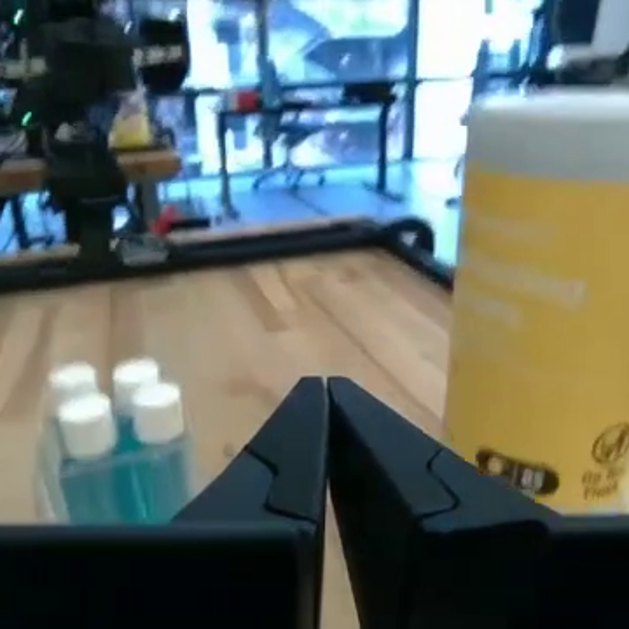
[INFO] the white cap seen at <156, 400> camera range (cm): 26
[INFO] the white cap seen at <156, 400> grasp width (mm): 21
